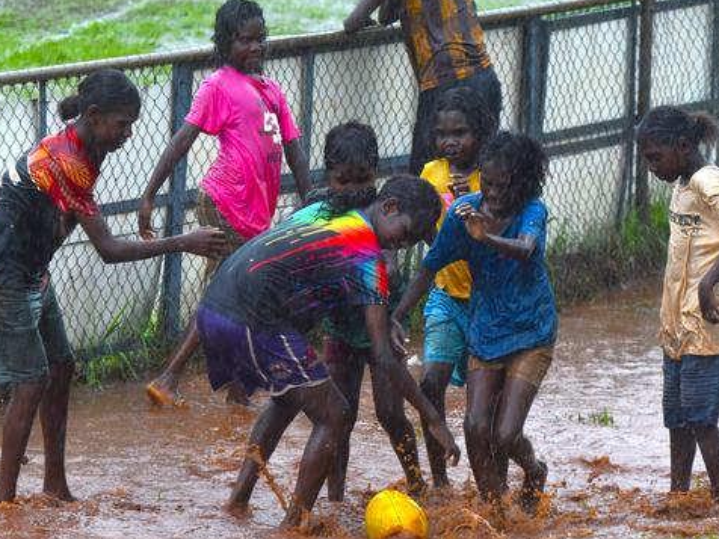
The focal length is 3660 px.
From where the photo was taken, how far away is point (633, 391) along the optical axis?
58.7 ft

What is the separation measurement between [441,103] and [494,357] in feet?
5.12

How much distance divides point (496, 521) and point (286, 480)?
5.78 feet

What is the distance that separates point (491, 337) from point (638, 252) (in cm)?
926

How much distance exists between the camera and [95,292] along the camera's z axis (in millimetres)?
18231

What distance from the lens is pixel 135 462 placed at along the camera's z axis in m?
15.7

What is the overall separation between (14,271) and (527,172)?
1960mm

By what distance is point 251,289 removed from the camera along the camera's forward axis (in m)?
12.8

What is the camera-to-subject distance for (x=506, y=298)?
13267 mm

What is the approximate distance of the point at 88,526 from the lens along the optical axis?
13.3 m

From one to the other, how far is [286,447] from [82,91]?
2.81 meters

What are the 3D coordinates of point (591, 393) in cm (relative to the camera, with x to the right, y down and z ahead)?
(114, 61, 1791)

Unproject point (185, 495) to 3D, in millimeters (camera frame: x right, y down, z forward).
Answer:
(-697, 905, 14592)

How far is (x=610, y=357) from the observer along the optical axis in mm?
19316

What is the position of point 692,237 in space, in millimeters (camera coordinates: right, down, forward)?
(1242, -118, 13636)

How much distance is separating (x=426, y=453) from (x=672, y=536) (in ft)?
8.66

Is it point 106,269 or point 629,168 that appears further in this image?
point 629,168

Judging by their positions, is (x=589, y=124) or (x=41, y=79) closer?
(x=41, y=79)

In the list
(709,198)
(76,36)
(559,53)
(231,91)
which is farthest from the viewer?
(76,36)

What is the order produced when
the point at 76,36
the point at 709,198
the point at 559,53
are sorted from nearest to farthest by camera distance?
the point at 709,198
the point at 559,53
the point at 76,36

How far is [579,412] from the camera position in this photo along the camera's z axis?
17143mm

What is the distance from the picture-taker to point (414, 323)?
20094 mm

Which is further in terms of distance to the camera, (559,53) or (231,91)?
(559,53)
